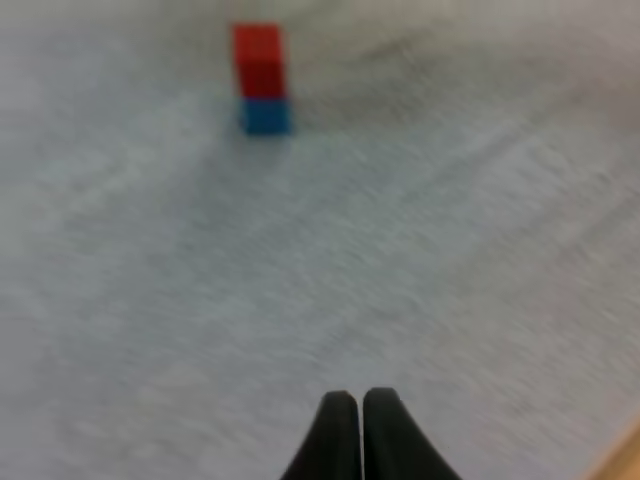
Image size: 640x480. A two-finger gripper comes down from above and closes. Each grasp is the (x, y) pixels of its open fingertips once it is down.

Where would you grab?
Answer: [[224, 75], [298, 70]]

